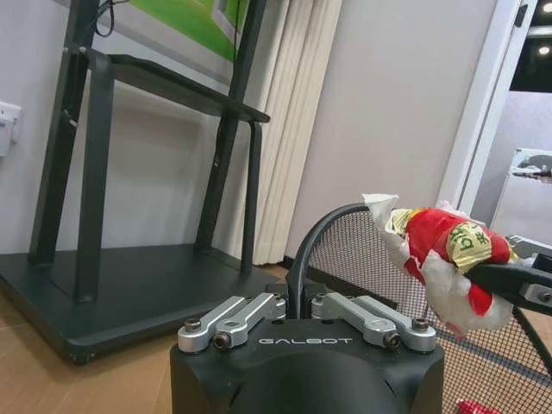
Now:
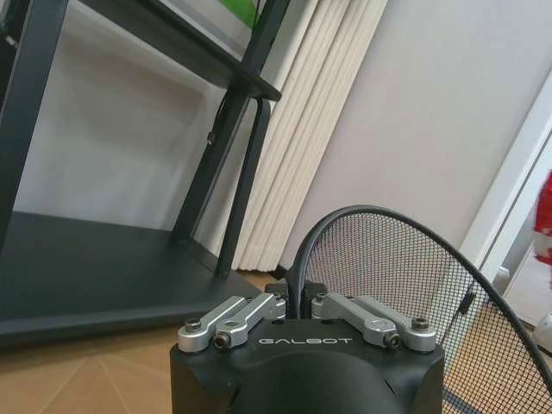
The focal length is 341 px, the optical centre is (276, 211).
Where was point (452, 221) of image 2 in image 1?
[423, 193]
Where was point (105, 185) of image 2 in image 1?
[135, 215]
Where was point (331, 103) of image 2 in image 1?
[306, 109]
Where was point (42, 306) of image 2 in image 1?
[136, 315]
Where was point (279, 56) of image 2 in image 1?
[258, 81]
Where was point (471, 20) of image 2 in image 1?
[411, 23]
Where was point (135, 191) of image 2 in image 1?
[159, 215]
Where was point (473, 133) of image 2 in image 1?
[428, 118]
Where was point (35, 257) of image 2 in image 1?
[110, 283]
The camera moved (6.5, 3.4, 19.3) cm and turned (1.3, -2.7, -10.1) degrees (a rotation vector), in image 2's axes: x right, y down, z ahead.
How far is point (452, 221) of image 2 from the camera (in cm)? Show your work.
Match in image 1: (423, 193)
Lens distortion: small
With the camera's turn undone = (423, 193) rotated by (-1.3, 2.7, 10.1) degrees = (443, 228)
Shift in x = 443 - 452 = -9 px, too small to triangulate
Estimated depth ≈ 104.4 cm
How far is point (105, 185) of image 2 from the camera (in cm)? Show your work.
Match in image 1: (135, 215)
Lens distortion: small
With the camera's turn undone = (135, 215) rotated by (-1.3, 2.7, 10.1) degrees = (154, 200)
Shift in x = 154 - 105 = 49 px
Pixels from centre = 154 - 276 = -122 px
Depth = (focal length * move right - pixels from centre * move ahead) / shift = (341 * 6.5 - (-122) * 19.3) / 49 = (2216.5 - (-2354.6)) / 49 = 4571.1 / 49 = 93.3 cm
